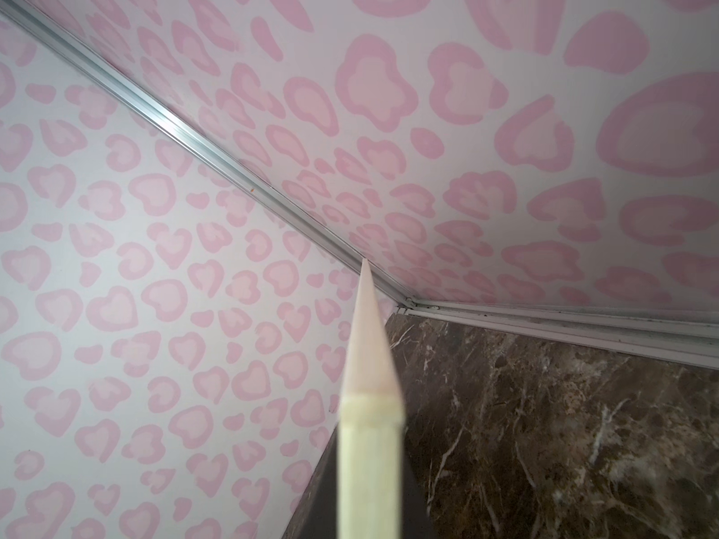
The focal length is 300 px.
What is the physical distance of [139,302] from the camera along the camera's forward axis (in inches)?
21.01

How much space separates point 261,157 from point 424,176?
30.3 cm

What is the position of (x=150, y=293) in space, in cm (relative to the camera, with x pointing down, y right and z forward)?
(3.9, -37.2, 54.0)

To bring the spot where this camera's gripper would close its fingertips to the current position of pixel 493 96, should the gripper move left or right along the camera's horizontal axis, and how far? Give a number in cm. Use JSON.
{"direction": "right", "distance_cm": 9.7}

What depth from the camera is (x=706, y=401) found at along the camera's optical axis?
220 millimetres

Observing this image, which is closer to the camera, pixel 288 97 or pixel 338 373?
pixel 288 97

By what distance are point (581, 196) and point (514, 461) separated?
247mm

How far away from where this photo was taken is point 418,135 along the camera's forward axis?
292 millimetres

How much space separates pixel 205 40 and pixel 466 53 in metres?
0.288

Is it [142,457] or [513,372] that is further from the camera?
[142,457]

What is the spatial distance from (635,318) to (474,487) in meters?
0.246

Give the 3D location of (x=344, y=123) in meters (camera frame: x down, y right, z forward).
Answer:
(-0.149, -0.016, 0.330)

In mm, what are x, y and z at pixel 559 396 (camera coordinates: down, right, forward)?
(121, 203, 302)

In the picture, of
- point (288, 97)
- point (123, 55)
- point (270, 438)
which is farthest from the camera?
point (270, 438)

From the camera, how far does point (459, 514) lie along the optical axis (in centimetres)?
31.9

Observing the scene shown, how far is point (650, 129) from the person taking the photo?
0.612ft

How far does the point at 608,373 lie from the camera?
0.918 ft

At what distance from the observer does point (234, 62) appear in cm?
33.8

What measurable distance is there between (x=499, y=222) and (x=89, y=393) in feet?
2.210

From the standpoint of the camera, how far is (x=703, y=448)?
0.682 feet

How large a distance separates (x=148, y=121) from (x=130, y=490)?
60.0 centimetres

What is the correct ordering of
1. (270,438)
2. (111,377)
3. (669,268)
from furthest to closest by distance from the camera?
(270,438), (111,377), (669,268)

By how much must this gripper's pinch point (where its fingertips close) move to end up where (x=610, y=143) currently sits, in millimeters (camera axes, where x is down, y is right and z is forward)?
(-132, 172, 111)

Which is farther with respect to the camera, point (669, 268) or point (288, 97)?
point (288, 97)

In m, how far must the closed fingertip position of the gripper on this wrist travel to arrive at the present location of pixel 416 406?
0.396

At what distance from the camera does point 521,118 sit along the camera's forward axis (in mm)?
224

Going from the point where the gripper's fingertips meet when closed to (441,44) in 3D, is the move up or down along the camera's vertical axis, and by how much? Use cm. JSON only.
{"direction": "up", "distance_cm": 19.7}
